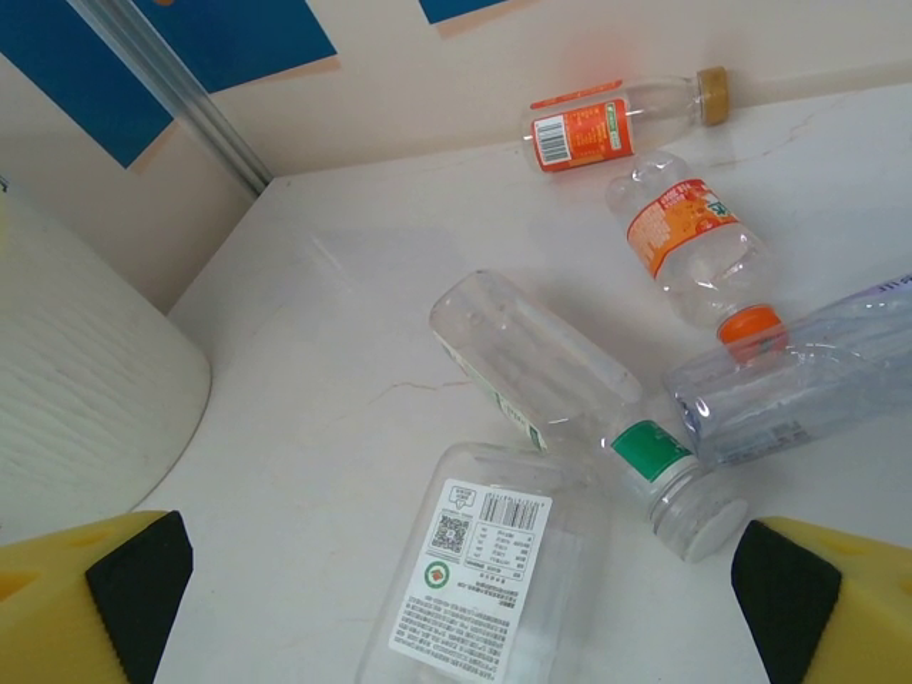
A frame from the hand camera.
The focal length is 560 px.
Prompt: Pulling the orange-cap bottle located at 701,255 to centre it in the picture: is the leading edge its right or left side?
Response: Left

Prompt: Holding the gripper still, which way must the orange-label bottle located at 688,210 be shifted, right or left as the camera sees it, to end up at the gripper?
Response: Left

